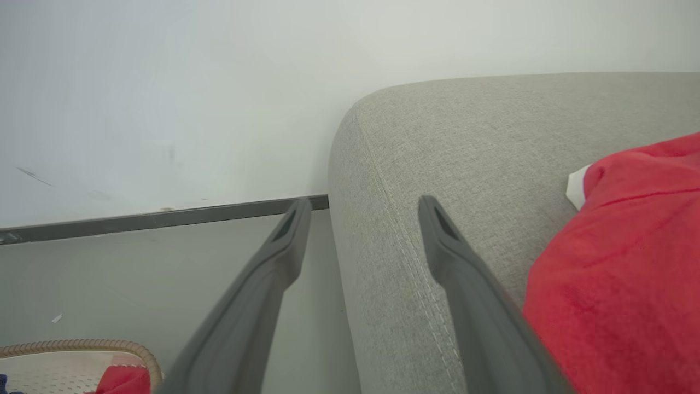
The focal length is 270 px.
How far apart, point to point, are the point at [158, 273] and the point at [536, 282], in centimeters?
About 60.6 cm.
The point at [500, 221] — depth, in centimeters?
It's 17.2 cm away.
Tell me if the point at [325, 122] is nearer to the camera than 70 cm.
yes
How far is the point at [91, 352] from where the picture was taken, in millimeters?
Its depth is about 285 mm.
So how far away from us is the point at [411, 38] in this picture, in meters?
It's 0.390 m away.
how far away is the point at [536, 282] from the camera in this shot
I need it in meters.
About 0.125 m.
